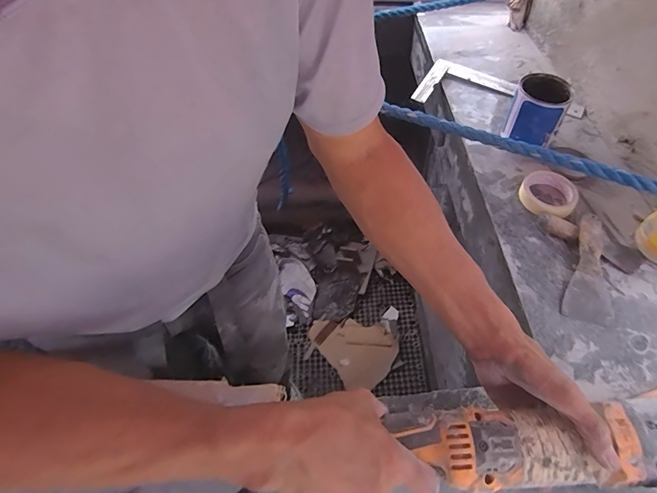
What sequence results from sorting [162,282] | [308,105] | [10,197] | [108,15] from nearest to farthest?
[108,15] < [10,197] < [308,105] < [162,282]

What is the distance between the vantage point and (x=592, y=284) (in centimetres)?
55.9

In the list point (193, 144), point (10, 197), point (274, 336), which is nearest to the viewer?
point (10, 197)

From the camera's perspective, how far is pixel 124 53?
0.614ft

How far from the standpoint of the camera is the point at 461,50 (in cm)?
101.4

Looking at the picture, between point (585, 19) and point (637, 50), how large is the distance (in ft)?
0.657

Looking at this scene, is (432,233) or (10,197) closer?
(10,197)

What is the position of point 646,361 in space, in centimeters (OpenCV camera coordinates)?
(43.3, 15.6, 49.9)

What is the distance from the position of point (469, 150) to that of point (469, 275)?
18.13 inches

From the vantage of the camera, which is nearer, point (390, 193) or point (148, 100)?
point (148, 100)

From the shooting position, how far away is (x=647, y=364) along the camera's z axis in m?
0.497

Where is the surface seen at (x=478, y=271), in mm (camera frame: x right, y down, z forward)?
(156, 25, 393)

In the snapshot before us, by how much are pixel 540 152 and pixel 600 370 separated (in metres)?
0.311

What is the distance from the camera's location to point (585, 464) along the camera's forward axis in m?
0.339

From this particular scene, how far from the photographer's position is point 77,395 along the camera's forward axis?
0.986 feet

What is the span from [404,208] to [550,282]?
0.345 meters

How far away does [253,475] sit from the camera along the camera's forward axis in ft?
1.019

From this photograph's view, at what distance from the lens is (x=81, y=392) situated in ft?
0.994

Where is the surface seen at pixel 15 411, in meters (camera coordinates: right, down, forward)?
(-0.187, 0.098, 0.280)

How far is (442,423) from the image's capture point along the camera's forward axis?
0.362 meters

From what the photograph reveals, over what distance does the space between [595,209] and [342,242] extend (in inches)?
56.35

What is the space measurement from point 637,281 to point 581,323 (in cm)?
13.5

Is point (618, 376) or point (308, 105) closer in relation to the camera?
point (308, 105)
